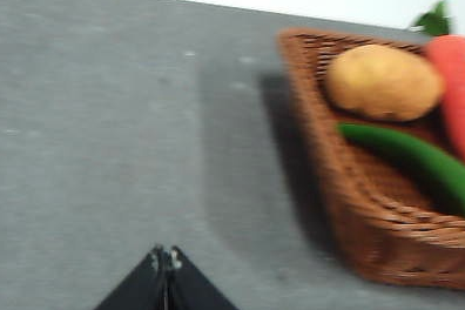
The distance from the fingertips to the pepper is 29 cm.
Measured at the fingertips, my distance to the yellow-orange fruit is 36 cm.
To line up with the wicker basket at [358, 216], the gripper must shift right.
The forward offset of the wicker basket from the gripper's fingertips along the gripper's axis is 13 cm.
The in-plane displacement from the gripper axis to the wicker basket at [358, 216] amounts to 10 cm right and 5 cm down.
